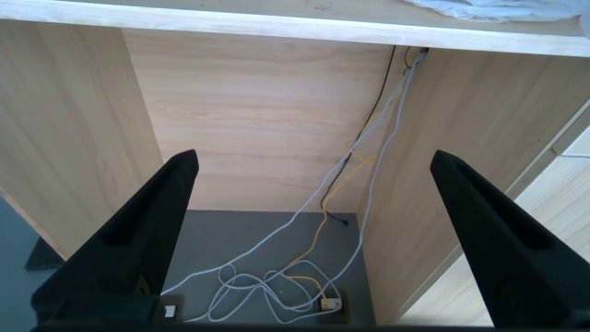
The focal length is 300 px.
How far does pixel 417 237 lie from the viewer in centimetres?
83.0

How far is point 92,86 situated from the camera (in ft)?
2.134

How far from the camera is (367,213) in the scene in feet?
3.984

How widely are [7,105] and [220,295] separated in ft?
2.980

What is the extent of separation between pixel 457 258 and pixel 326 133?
1.847ft

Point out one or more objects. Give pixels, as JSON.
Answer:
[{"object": "cables", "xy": [304, 277]}]

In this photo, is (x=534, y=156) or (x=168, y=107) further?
(x=168, y=107)

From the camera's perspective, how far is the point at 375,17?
9.19 inches

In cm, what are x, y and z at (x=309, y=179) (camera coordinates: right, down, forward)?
(4.5, 2.2, 121.5)

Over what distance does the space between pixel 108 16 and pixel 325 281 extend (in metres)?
1.127

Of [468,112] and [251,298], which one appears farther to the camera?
[251,298]

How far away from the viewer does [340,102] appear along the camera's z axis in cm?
95.9

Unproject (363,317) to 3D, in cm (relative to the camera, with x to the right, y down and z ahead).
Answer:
(24.0, 52.7, 111.8)

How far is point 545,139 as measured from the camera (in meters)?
0.468

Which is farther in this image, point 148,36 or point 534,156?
point 148,36

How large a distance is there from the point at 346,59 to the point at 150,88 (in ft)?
1.890

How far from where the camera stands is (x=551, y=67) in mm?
458

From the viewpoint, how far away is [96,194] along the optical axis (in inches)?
25.13
